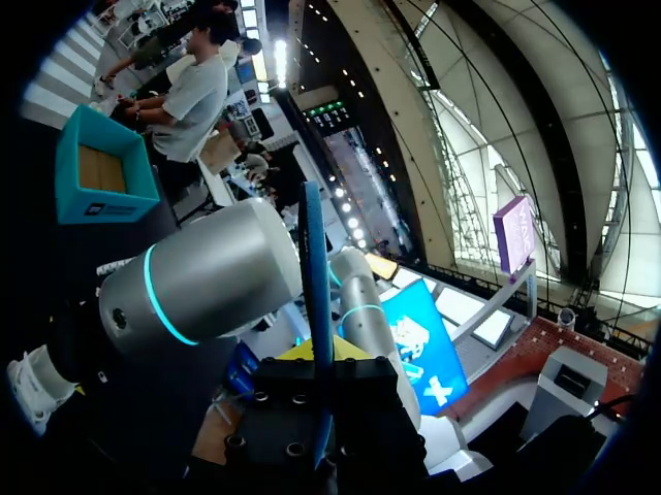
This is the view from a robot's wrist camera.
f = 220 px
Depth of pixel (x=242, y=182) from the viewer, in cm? 339.6 centimeters
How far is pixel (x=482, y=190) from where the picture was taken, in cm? 476.5 centimeters
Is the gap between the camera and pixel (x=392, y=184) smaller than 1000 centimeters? yes
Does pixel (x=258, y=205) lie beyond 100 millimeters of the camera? yes
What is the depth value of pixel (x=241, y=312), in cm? 14.8 centimeters
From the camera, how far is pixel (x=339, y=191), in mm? 6832 millimeters
